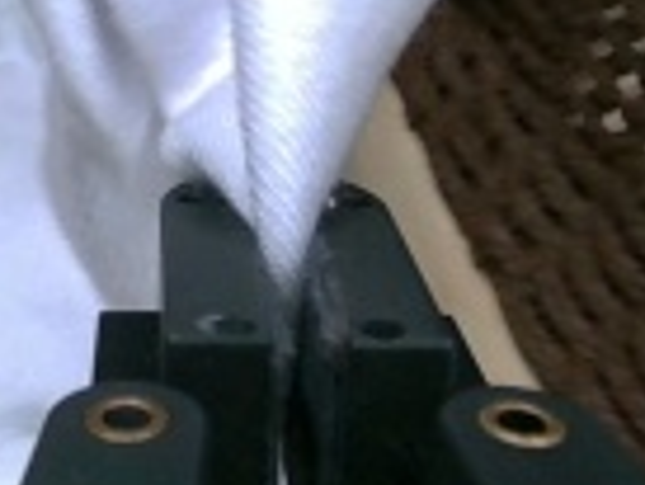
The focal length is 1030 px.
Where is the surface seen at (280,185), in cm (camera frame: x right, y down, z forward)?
(-0.4, -0.5, 9.9)

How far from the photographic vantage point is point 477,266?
28.6 cm

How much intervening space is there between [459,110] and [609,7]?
6.8 centimetres

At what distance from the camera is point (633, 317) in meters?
0.24

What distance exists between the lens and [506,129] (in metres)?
0.27

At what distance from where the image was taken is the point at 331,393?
8.1 cm

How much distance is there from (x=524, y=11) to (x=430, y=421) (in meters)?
0.20

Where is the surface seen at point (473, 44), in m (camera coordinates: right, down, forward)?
(0.040, -0.054, 0.286)

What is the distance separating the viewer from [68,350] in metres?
0.24

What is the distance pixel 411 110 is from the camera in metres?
0.31

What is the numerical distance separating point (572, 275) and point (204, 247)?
0.576 feet

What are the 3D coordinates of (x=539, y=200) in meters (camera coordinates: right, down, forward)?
(0.052, -0.011, 0.264)

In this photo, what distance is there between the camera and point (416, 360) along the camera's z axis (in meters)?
0.08

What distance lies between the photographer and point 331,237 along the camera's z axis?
0.10m

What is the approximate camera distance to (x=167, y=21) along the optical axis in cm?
11.6

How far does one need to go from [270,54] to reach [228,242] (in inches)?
0.72
